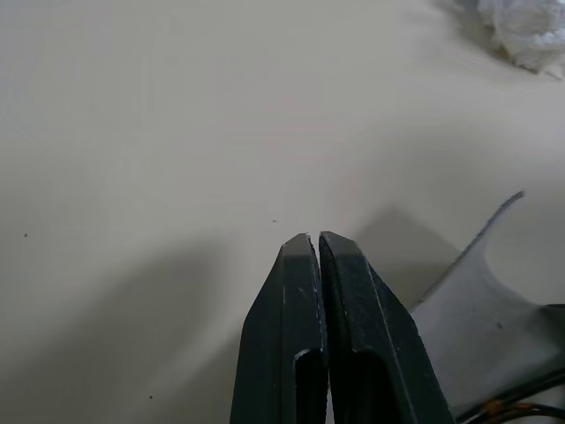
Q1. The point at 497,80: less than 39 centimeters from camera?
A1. yes

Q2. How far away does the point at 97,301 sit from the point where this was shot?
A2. I'd estimate 11.7 centimeters.

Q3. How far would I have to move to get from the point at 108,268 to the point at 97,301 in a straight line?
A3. ~1.2 centimeters

